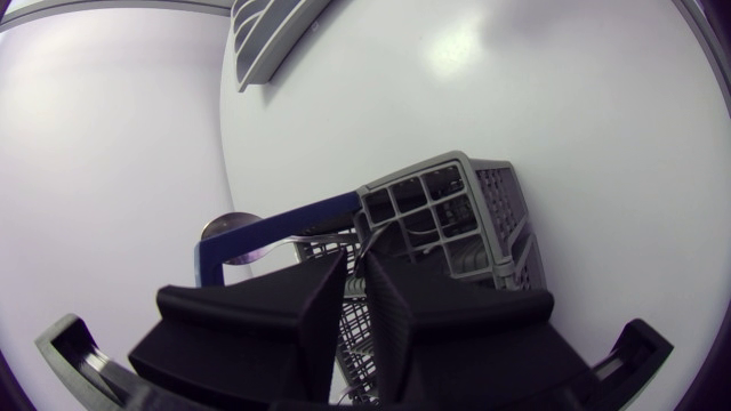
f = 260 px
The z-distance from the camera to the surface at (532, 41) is 15.1 centimeters.
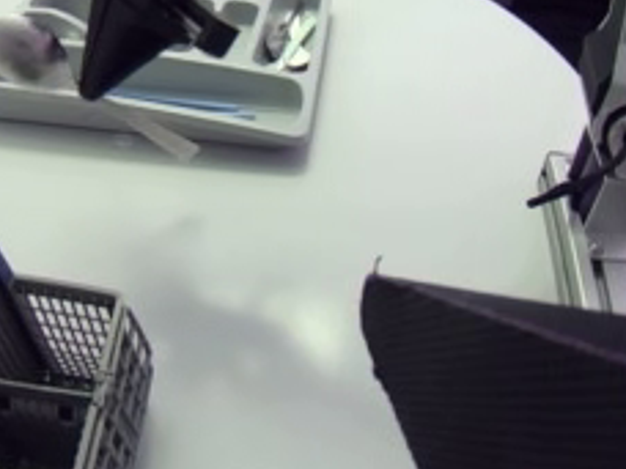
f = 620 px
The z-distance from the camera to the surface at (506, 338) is 7.3 centimeters.
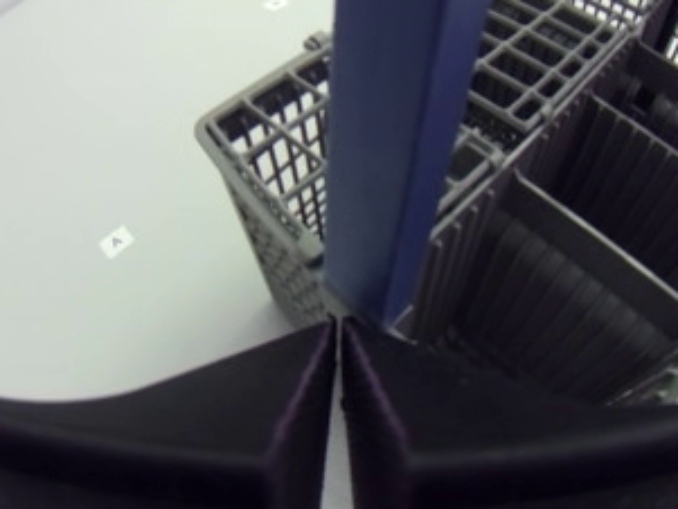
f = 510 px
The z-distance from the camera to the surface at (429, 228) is 9.7 centimeters.
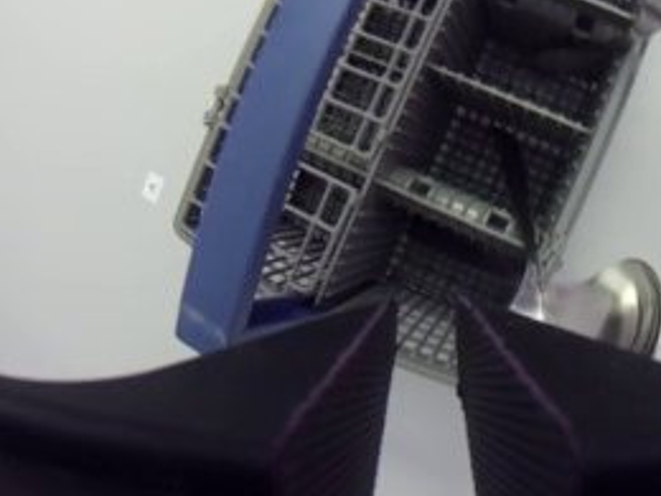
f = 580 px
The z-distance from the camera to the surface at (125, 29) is 39.9 centimeters.
